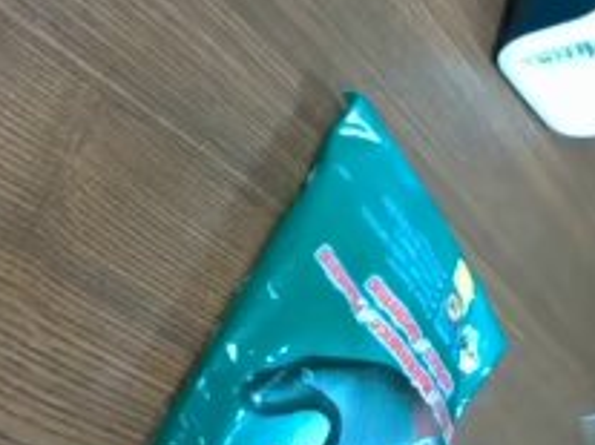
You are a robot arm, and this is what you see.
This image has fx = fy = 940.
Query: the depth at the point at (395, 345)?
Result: 33.2 cm
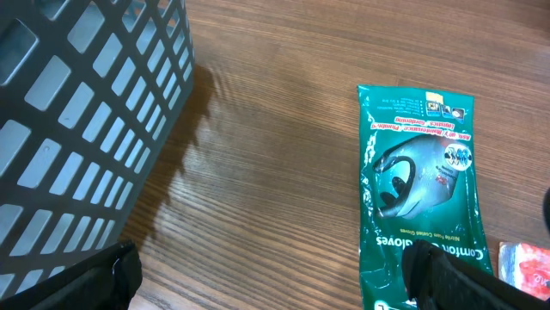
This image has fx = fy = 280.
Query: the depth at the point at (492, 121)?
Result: 34.5 cm
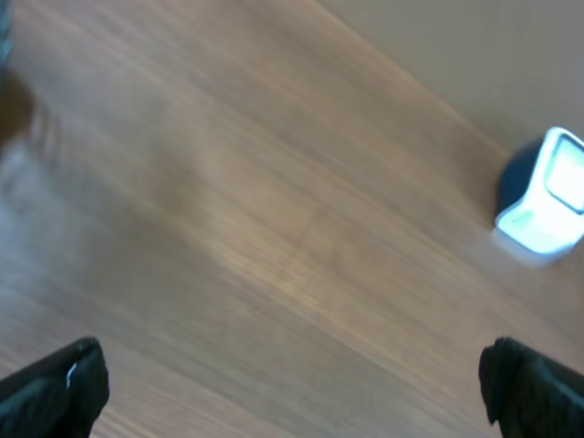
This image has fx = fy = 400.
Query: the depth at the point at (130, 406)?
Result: 24.4 cm
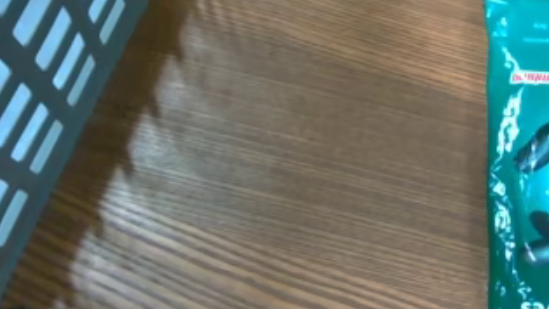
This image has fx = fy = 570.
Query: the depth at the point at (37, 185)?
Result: 28.8 cm
